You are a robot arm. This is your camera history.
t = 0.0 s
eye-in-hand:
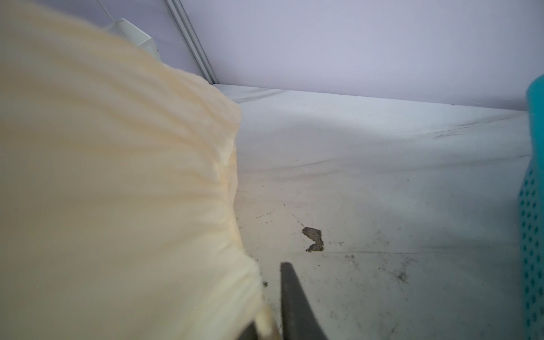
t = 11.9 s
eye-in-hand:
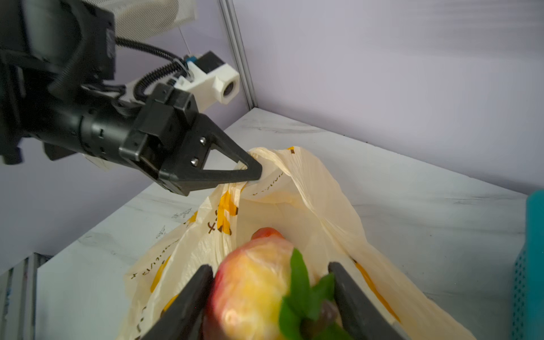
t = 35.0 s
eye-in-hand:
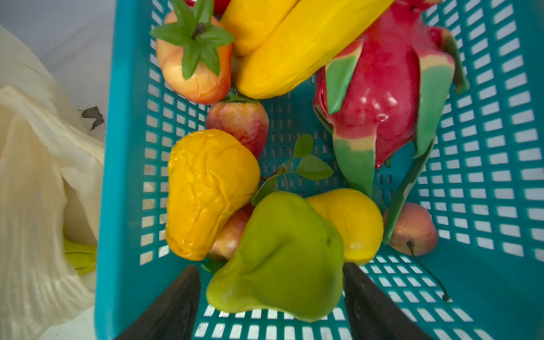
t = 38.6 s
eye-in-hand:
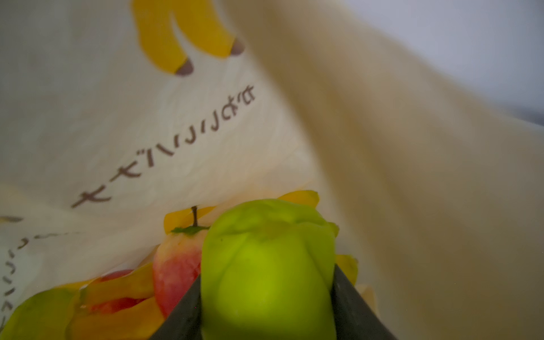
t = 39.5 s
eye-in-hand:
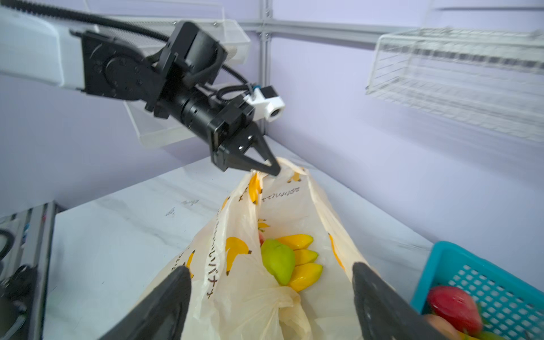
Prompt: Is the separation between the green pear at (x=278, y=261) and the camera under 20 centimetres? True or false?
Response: False.

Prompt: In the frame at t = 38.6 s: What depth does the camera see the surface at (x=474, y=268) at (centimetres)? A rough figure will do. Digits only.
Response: 19

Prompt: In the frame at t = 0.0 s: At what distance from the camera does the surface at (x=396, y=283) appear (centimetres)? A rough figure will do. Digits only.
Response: 18

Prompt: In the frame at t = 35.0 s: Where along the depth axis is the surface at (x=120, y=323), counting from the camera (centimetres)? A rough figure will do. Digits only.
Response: 10

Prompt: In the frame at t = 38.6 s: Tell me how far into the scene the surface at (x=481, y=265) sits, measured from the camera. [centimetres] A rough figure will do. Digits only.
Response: 19

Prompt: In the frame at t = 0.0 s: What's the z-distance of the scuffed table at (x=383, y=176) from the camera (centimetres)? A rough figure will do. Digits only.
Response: 25

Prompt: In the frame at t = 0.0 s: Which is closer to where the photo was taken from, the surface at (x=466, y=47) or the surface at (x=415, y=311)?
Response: surface at (x=415, y=311)

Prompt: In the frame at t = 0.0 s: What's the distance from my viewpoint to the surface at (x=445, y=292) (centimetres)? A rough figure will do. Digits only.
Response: 17

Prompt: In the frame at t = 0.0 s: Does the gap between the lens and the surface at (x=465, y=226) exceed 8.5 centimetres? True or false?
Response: True.

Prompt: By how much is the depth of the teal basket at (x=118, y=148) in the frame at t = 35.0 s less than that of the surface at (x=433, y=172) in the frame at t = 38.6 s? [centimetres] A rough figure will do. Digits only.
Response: 13

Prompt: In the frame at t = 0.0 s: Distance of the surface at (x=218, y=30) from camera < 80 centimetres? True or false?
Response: True.

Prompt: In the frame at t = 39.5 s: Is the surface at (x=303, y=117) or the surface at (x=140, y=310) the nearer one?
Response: surface at (x=140, y=310)

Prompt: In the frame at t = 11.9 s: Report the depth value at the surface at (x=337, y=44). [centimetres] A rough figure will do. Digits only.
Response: 42

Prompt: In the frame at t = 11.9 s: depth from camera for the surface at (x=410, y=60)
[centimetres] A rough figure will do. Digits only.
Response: 34

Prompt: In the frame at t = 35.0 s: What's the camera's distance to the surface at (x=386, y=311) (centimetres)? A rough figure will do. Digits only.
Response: 6

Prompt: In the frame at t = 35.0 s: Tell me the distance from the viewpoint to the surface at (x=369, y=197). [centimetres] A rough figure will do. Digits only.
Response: 16

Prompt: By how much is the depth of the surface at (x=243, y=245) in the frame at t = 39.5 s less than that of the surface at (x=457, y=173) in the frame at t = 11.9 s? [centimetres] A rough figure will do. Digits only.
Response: 14

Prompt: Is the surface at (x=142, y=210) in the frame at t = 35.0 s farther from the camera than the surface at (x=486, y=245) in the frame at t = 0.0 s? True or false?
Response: False.

